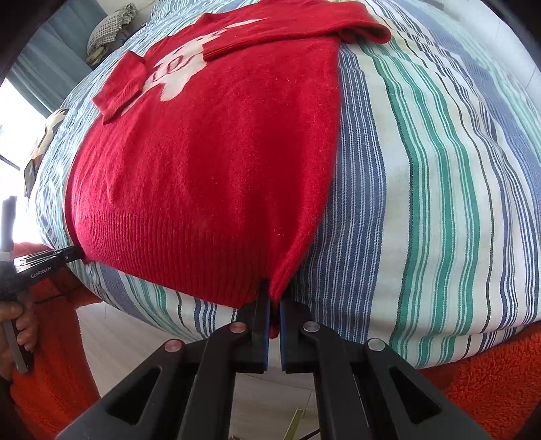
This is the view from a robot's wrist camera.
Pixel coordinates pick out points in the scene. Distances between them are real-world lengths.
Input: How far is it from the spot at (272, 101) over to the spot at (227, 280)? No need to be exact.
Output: 109mm.
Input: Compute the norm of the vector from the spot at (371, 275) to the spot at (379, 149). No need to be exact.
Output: 66mm.
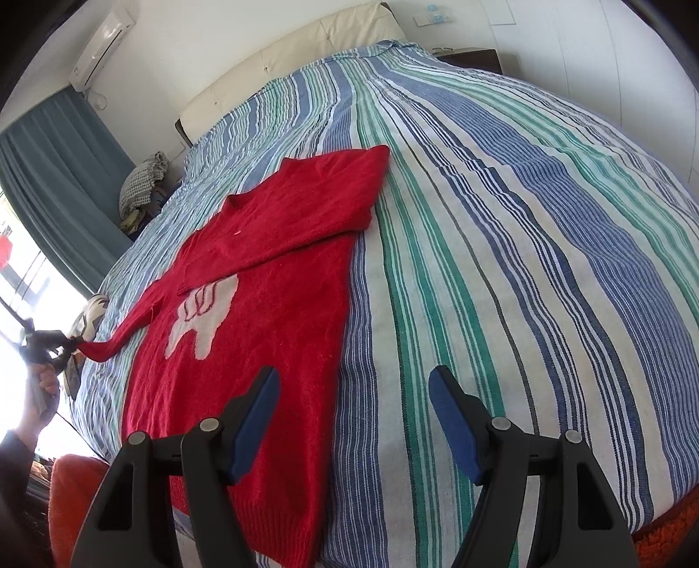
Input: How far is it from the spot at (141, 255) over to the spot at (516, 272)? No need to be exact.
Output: 1091mm.
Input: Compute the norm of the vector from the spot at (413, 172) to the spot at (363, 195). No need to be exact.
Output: 61mm.
